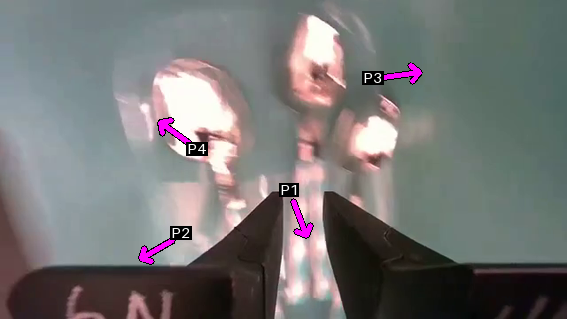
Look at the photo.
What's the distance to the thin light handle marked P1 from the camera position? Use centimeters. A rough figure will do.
19 cm
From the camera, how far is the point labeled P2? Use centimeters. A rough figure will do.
18 cm
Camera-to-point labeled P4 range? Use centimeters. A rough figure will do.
16 cm
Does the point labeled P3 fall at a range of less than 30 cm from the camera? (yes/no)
yes
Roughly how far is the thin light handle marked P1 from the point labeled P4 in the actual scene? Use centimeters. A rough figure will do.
11 cm
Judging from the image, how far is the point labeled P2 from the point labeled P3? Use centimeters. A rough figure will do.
21 cm
